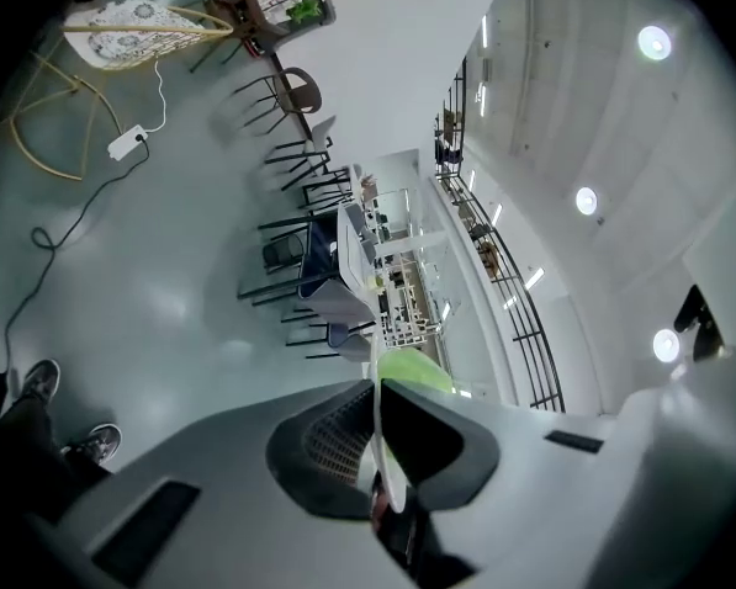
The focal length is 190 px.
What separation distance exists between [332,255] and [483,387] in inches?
177.81

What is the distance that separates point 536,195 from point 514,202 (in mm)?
733

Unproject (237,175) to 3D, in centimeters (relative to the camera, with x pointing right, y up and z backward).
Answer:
(-106.6, 94.7, -117.5)

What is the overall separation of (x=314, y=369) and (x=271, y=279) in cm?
102.0

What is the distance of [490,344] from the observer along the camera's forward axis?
9.927 ft

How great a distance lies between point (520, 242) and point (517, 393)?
4741 mm

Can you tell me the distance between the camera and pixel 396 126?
2650mm

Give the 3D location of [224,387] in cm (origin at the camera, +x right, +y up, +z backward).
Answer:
(-81.1, -52.8, -85.6)

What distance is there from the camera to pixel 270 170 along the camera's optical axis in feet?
5.36

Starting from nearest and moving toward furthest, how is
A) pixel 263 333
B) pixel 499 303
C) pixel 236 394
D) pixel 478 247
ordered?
1. pixel 236 394
2. pixel 263 333
3. pixel 499 303
4. pixel 478 247

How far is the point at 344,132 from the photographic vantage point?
2655 mm

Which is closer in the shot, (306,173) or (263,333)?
(263,333)

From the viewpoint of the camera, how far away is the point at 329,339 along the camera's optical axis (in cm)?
140.2

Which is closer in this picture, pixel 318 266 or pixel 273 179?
pixel 318 266

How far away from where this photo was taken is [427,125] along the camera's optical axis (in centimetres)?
265.4

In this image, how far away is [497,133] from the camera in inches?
180.27

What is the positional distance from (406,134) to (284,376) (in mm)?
4240

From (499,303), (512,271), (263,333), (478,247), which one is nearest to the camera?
(263,333)

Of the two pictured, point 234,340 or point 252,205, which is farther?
point 252,205

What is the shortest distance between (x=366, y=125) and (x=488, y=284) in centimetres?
384.6

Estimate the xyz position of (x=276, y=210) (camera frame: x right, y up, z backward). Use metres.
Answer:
(-0.939, 0.856, -1.705)

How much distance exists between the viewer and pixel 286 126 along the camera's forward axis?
201.6cm

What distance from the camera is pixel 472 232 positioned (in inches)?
176.53
